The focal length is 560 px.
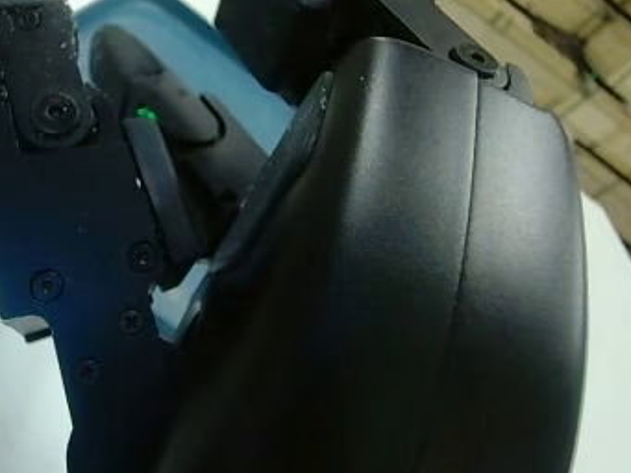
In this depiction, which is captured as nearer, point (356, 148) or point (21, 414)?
point (356, 148)

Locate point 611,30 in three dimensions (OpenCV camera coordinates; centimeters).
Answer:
(145.5, -104.4, 305.5)

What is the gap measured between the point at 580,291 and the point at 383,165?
2.5 cm

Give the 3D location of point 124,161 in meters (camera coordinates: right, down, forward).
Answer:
(-0.028, -0.011, 0.080)

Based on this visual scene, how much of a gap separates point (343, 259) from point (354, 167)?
0.46 inches

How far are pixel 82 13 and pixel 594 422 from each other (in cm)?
40.9

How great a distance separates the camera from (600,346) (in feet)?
1.646

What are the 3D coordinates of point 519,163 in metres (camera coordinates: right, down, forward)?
(0.025, -0.009, 0.076)

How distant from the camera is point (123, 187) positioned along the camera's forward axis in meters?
0.079

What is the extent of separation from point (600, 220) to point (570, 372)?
744 millimetres

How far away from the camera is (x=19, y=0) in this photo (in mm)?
78

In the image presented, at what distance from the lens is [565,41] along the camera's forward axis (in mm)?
3046

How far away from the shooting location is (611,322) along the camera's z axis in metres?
0.552

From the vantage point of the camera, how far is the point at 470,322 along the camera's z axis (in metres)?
0.063

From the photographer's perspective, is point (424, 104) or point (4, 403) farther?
point (4, 403)

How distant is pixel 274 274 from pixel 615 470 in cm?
40.0

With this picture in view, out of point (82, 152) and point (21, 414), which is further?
point (21, 414)

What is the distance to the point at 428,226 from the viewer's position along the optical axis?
66 mm

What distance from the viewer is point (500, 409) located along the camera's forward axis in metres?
0.062

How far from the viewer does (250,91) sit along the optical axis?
0.361 m

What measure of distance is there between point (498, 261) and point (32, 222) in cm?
6.1
